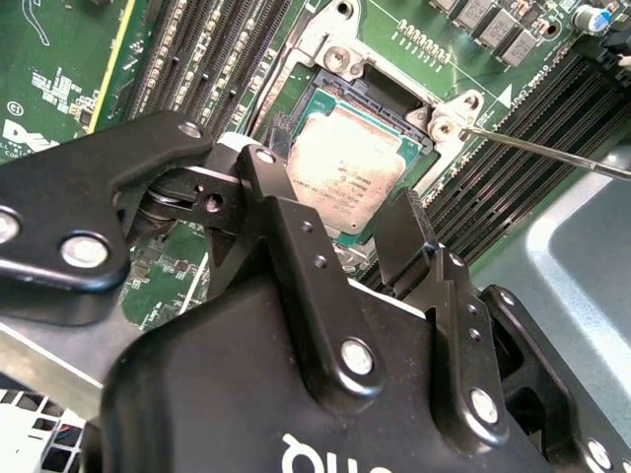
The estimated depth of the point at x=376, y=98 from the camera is fourteen centimetres.
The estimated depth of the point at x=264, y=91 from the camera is fourteen centimetres.
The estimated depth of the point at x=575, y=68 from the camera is thirteen centimetres.
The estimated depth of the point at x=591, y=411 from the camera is nine centimetres.
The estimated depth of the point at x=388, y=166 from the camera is fifteen centimetres.
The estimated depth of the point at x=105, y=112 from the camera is thirteen centimetres.
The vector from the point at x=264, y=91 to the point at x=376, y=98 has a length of four centimetres.
